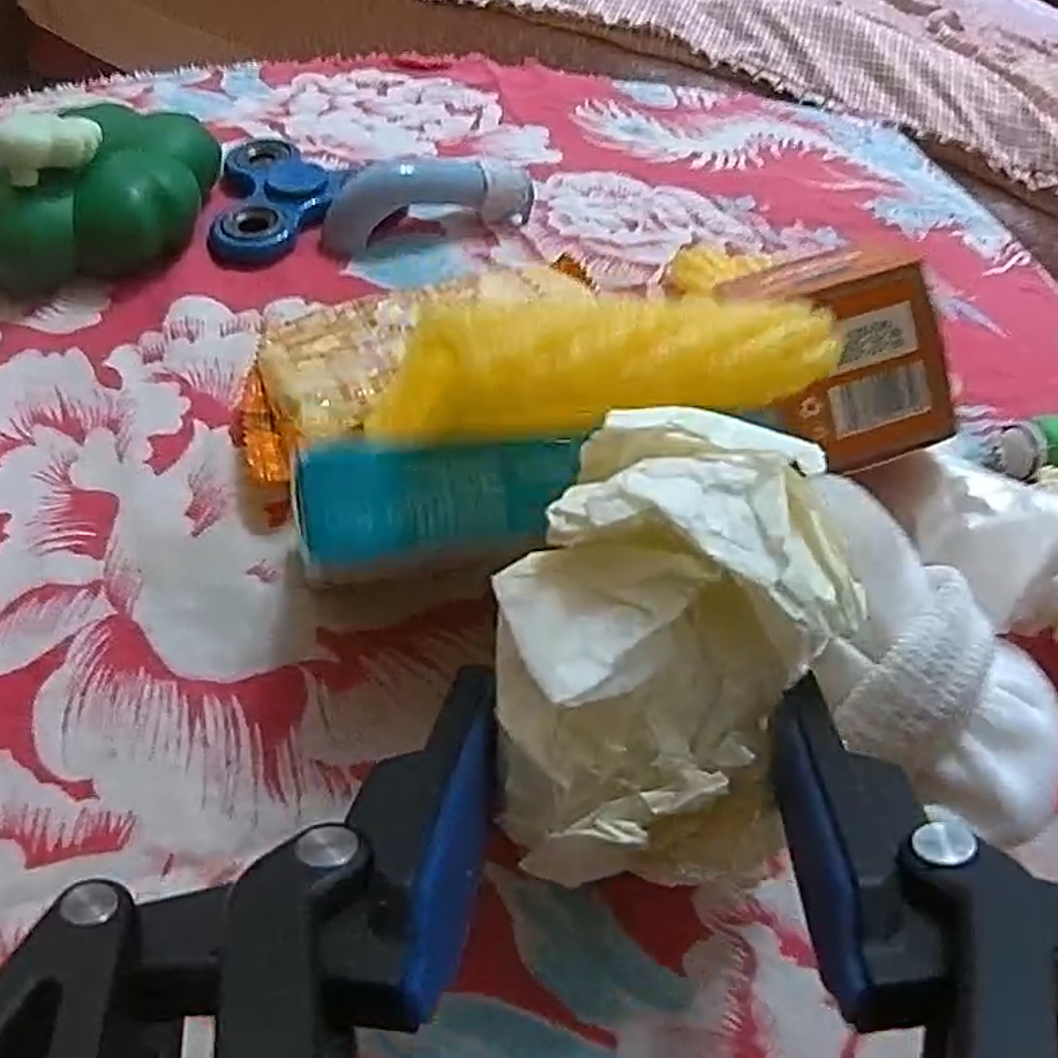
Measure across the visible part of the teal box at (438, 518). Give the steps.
Real size ≈ 1.9 cm
Edges: (437, 446), (440, 565)
Apparent size = √((440 - 437)² + (565 - 446)²) = 119 px
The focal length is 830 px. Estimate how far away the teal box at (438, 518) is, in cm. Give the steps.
Depth = focal length · real size / apparent size = 830 · 1.9 / 119 = 13.3 cm
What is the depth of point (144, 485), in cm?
16.6
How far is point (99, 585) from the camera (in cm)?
14.7
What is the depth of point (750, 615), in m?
0.109
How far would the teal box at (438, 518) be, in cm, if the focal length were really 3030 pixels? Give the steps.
Depth = focal length · real size / apparent size = 3030 · 1.9 / 119 = 48.4 cm
